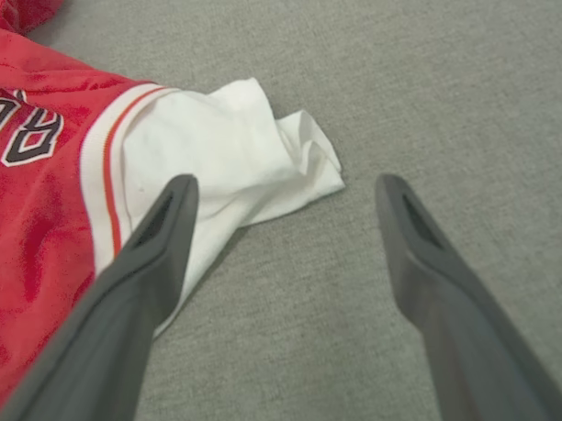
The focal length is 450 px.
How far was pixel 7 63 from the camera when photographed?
0.252m

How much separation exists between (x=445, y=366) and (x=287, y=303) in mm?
111

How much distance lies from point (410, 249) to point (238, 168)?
11.1 centimetres

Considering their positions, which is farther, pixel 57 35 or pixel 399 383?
pixel 57 35

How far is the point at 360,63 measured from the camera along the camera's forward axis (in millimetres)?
232

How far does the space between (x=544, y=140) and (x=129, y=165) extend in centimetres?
18.2

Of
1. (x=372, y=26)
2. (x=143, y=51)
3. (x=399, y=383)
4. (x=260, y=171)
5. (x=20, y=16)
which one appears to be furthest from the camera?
(x=20, y=16)

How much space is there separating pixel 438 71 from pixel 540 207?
3.31 inches

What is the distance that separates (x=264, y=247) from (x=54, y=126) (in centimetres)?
14.4

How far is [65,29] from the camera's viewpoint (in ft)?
1.053

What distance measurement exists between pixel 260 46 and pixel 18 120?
0.147m

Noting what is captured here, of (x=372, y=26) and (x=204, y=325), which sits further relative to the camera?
(x=372, y=26)

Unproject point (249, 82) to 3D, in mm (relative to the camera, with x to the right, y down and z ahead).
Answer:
(-15, -62, 210)

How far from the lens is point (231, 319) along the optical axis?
0.611 feet

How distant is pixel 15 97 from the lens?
0.262m

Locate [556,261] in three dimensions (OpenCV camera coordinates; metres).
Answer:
(0.102, 0.019, 0.167)

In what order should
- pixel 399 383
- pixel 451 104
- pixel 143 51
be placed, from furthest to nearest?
pixel 143 51 > pixel 451 104 > pixel 399 383

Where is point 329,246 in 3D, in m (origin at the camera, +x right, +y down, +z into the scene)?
(0.020, 0.014, 0.189)

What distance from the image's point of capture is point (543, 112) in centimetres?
19.6

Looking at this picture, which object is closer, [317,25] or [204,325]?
[204,325]

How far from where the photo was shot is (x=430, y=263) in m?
0.084

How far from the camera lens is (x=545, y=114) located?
0.195 metres

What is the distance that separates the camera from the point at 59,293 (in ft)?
0.634
